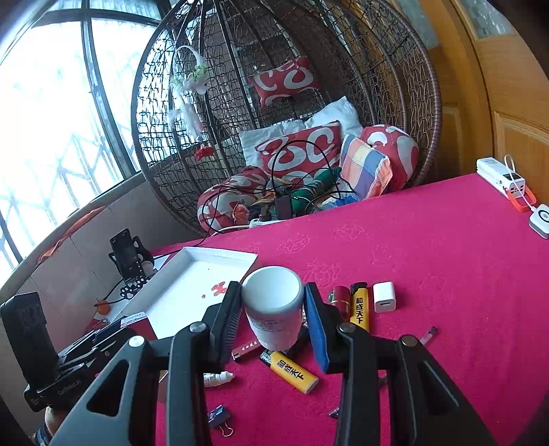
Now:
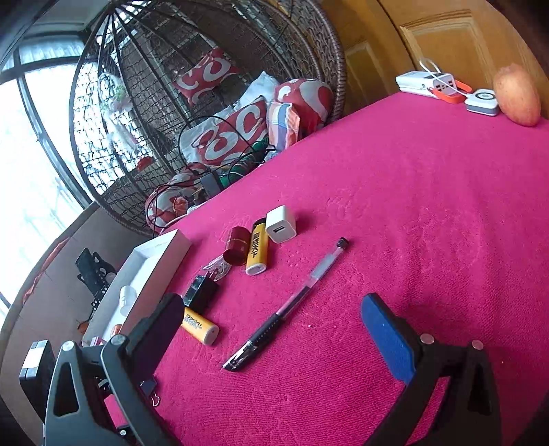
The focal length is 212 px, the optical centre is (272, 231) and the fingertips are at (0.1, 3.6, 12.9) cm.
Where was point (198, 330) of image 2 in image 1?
[299, 380]
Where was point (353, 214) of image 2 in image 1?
[439, 306]
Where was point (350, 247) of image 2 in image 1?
[436, 335]
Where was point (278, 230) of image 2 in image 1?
[384, 303]
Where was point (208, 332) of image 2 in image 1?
[312, 384]
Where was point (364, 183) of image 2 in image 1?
[449, 276]
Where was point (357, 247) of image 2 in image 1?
[440, 336]
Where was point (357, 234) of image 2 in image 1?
[442, 325]
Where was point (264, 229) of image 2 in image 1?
[367, 297]
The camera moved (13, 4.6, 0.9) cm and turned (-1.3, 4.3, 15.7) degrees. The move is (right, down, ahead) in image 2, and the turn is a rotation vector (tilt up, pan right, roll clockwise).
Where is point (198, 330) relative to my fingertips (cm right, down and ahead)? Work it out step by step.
Match in image 1: (299, 380)
Lens distortion: too large to triangulate
Depth ~ 18.3 cm
Right of the camera ~ -7.2 cm
Down from the camera ~ 9.8 cm
From the fingertips = (right, down, depth) - fingertips = (-7.2, 9.8, 18.3) - (0.1, 3.6, 12.9) = (-7.3, 6.2, 5.4) cm
Between the fingers? no
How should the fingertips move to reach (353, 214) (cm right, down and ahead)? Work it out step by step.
Match in image 1: (439, 306)
Lens distortion: too large to triangulate
Depth ~ 19.4 cm
Right of the camera ~ 7.9 cm
Down from the camera ~ -1.6 cm
From the fingertips = (right, down, depth) - fingertips = (7.9, -1.6, 19.4) - (0.1, 3.6, 12.9) = (7.8, -5.2, 6.5) cm
Between the fingers? no
